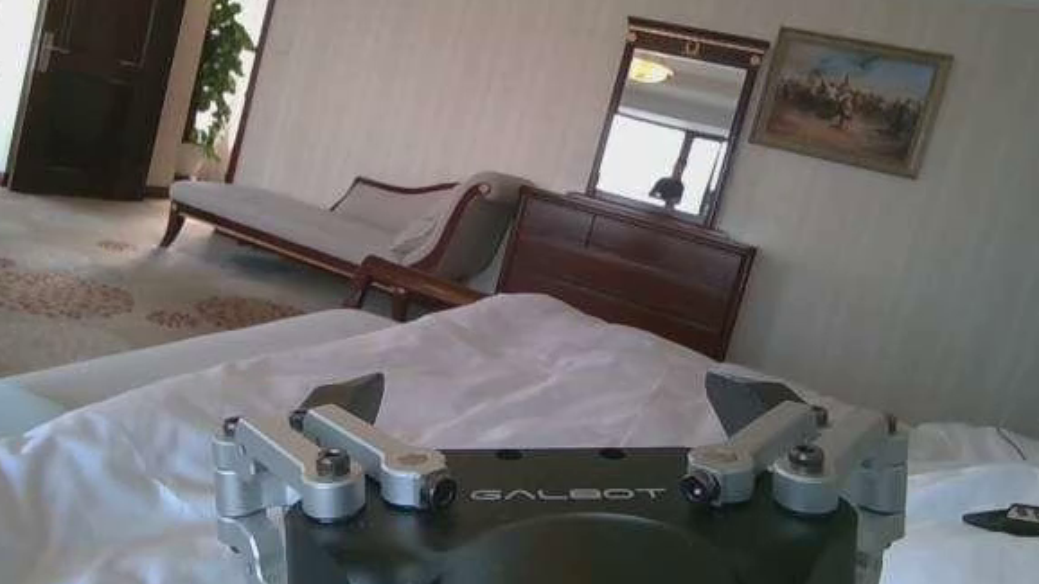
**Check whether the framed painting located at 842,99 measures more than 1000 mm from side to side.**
no

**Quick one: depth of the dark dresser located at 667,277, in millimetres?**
3256

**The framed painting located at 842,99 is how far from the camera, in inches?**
135.6

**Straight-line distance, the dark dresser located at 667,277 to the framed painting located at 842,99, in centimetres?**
125.2

